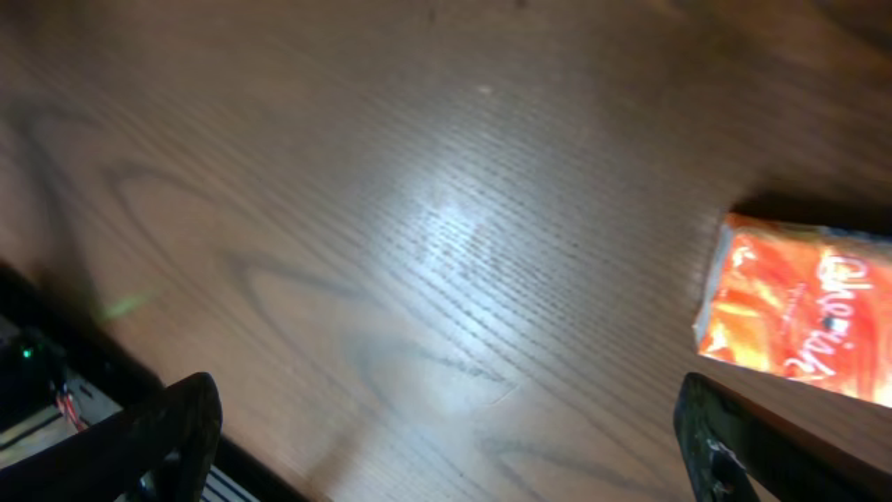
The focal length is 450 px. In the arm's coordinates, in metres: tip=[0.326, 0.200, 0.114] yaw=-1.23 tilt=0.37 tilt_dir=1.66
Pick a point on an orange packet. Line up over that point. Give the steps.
Orange packet: at (795, 320)
Where the gripper would land: (539, 240)
Offset right in the picture ≈ 0.092 m
Offset up in the picture ≈ -0.008 m
Picture right, in the arm's axes = (cos(yaw), sin(yaw)) = (cos(-1.23), sin(-1.23)) = (0.334, -0.942)
Picture up, in the arm's axes = (-sin(yaw), cos(yaw)) = (0.942, 0.334)
Move = offset right × picture right + offset up × picture up = 0.092 × (0.334, -0.942) + (-0.008) × (0.942, 0.334) = (0.023, -0.089) m
Target = tip + move = (0.326, 0.200) + (0.023, -0.089) = (0.349, 0.111) m
Distance to move = √(0.023² + (-0.089)²) = 0.092 m
Lined up to begin with (within 0.02 m)? 0.092 ≥ 0.02, so no
